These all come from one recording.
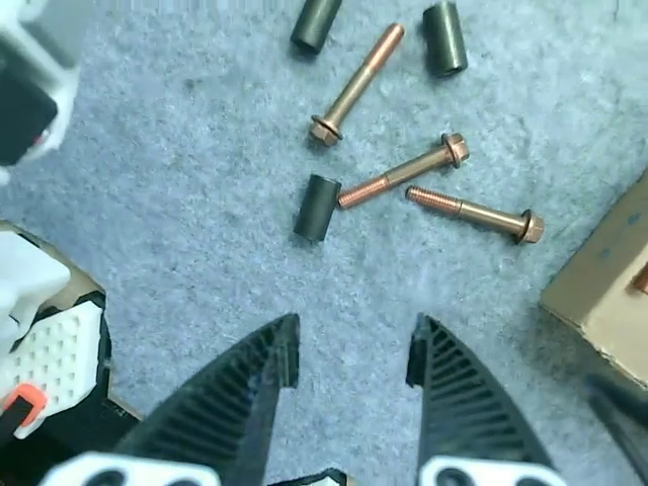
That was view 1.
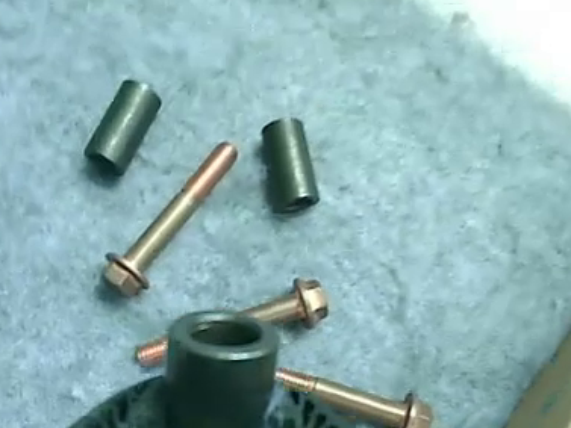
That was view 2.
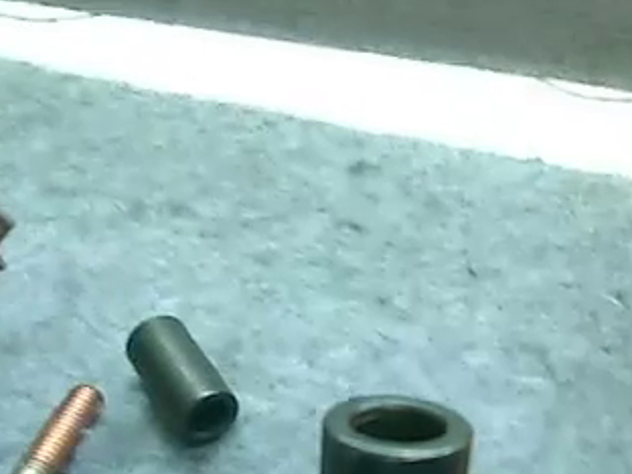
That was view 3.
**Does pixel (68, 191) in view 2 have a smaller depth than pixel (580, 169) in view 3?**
yep

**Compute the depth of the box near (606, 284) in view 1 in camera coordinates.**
around 214 mm

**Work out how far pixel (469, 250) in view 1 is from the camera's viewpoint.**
around 260 mm

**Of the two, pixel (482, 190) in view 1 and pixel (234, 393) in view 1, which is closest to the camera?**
pixel (234, 393) in view 1

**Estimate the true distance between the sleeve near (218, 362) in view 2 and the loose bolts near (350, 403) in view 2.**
around 162 mm

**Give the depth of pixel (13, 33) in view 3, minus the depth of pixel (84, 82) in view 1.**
156 mm

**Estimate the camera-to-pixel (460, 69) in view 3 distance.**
around 370 mm

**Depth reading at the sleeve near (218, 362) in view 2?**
around 104 mm

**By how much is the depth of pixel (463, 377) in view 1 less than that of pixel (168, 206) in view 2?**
167 mm

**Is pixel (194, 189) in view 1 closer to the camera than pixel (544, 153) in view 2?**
yep

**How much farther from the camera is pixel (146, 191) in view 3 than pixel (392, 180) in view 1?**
76 mm

